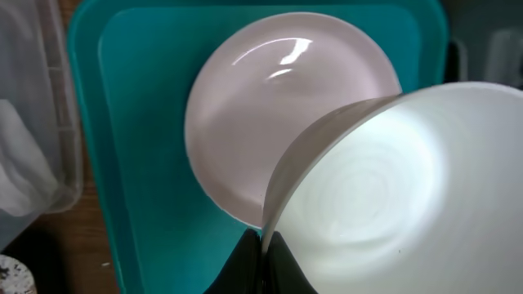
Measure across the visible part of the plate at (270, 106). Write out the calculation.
Real size ≈ 17.6 cm
Opposite edges: (197, 178), (354, 26)
Size in pixels = √((354 - 197)² + (178 - 26)²) = 219 px
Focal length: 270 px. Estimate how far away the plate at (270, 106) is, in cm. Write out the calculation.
Depth = focal length · real size / size in pixels = 270 · 17.6 / 219 = 21.7 cm
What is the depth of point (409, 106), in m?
0.113
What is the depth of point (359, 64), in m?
0.225
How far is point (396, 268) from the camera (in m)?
0.137
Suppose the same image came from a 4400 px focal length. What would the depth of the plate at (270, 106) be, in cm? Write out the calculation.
Depth = focal length · real size / size in pixels = 4400 · 17.6 / 219 = 353.6 cm
